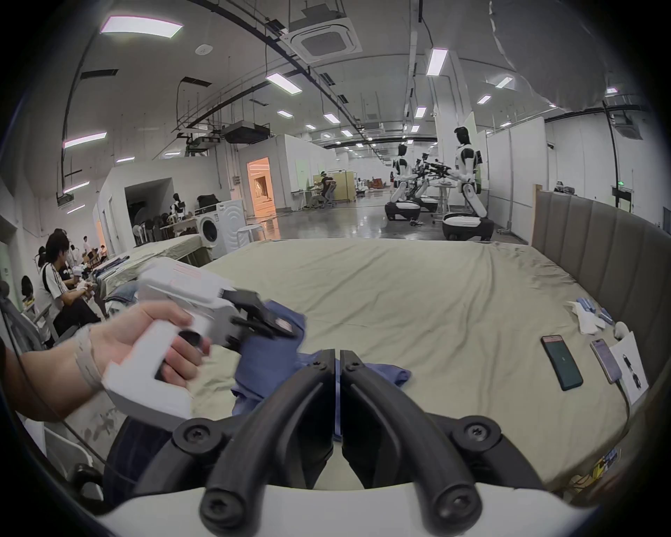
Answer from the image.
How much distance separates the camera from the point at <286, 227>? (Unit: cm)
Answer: 488 cm
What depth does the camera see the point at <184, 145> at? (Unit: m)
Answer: 4.99 m
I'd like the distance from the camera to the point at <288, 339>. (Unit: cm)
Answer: 25 cm
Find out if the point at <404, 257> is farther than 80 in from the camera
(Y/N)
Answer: N
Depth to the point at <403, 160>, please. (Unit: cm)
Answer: 335 cm
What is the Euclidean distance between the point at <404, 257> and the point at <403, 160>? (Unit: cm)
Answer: 338 cm
